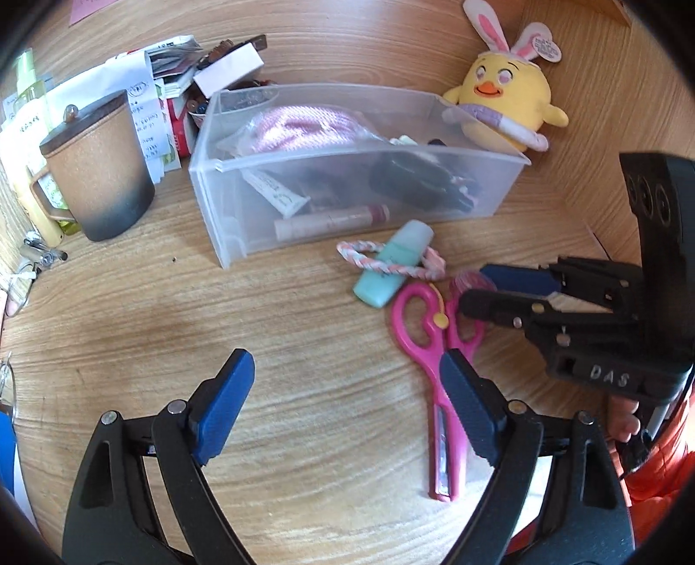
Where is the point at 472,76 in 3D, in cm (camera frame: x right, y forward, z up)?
(19.2, 28.4, 31.3)

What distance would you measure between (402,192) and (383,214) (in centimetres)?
2.3

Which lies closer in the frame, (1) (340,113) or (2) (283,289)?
(1) (340,113)

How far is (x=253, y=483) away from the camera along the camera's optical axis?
95mm

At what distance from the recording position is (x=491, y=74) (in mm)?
251

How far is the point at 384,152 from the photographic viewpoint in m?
0.138

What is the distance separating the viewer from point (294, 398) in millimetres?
125

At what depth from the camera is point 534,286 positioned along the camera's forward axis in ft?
0.472

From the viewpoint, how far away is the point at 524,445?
0.160ft

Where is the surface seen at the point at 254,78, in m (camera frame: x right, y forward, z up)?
(-0.114, 0.244, 0.251)

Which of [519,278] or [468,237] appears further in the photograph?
[468,237]

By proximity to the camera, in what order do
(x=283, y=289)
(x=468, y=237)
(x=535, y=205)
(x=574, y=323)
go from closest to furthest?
(x=574, y=323) < (x=283, y=289) < (x=468, y=237) < (x=535, y=205)

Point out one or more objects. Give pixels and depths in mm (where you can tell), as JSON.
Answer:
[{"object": "braided hair tie", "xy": [417, 270]}, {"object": "mint tube", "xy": [393, 263], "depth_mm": 158}, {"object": "brown lidded mug", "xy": [98, 174]}, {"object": "yellow bunny-eared plush", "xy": [504, 91], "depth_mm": 248}, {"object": "clear plastic bin", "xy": [500, 187]}]

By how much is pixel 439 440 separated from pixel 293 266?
138 millimetres

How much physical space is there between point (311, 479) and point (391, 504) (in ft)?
0.137

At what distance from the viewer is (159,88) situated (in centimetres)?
15.1

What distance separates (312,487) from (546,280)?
17.9 centimetres

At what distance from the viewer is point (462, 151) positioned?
153 mm
